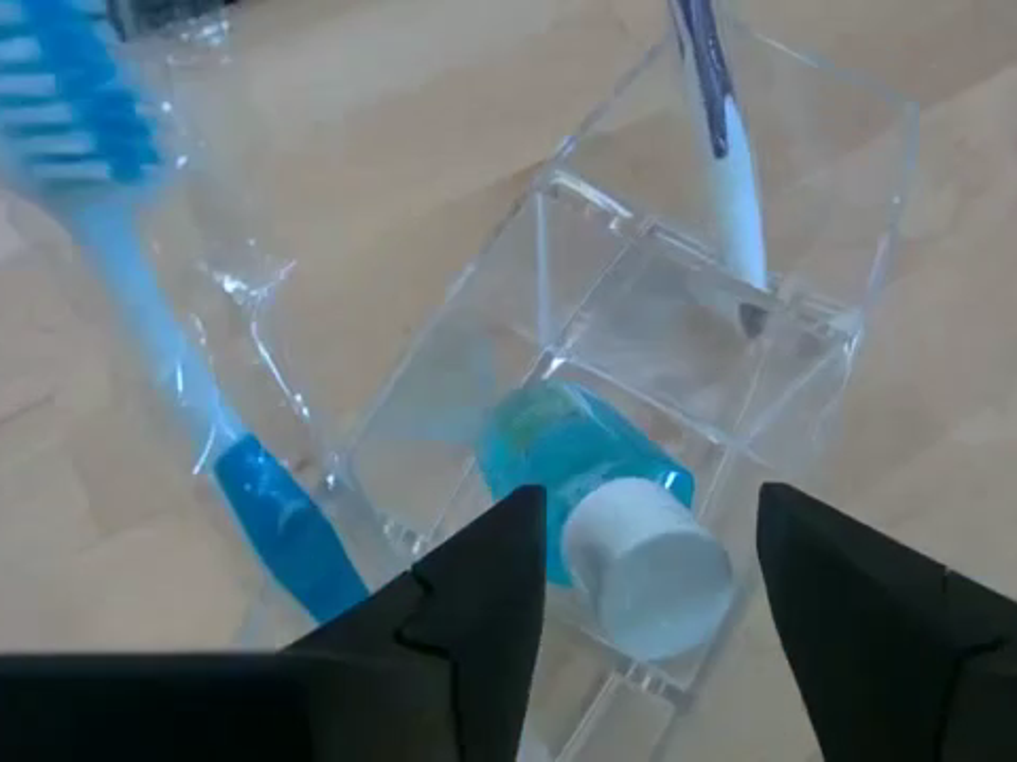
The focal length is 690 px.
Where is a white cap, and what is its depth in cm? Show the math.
Location: (649, 564)
Opposite edges: (588, 601), (707, 532)
Size in the image = sqrt((707 - 588)**2 + (601 - 532)**2) = 138 px
Actual size ~ 2.1 cm
Distance = focal length * actual size / size in the image = 690 * 2.1 / 138 = 10.5 cm
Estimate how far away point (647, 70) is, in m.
0.213
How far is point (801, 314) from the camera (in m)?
0.192
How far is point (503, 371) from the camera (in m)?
0.186
